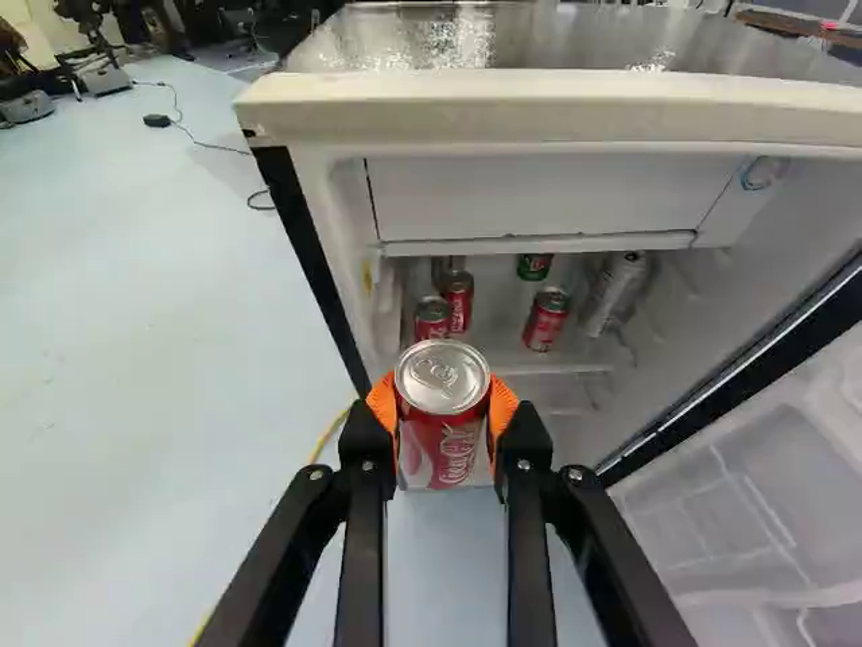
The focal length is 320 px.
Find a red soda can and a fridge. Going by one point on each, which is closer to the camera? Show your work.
Red soda can: at (455, 290), depth ≈ 50.1 cm
Fridge: at (480, 134), depth ≈ 17.3 cm
Compare the depths: 17.3 < 50.1
Answer: fridge
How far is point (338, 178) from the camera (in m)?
0.201
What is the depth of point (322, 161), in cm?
18.3
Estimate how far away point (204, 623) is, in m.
0.612
